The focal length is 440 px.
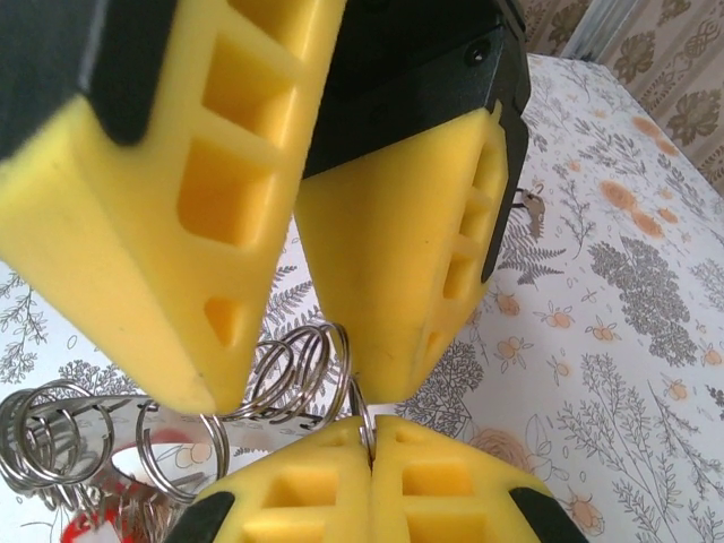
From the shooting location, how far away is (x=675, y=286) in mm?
388

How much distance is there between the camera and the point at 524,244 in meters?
0.372

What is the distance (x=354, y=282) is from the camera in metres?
0.100

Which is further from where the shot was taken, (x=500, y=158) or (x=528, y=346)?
(x=528, y=346)

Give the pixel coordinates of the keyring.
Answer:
(364,410)

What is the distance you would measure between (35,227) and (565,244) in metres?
0.400

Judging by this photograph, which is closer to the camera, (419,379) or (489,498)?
(489,498)

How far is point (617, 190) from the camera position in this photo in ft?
1.498

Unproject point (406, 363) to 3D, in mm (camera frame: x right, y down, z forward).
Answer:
(8, 18, 88)

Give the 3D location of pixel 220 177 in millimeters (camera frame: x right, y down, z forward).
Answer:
(-17, -11, 51)

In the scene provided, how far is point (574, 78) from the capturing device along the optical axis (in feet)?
1.960

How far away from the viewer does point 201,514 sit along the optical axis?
0.058 meters

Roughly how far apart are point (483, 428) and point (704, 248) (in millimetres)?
333

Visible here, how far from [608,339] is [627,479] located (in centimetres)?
10.1

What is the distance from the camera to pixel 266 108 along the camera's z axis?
0.054m

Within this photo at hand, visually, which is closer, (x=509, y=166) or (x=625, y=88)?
(x=509, y=166)

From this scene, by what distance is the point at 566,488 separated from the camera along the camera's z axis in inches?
10.07
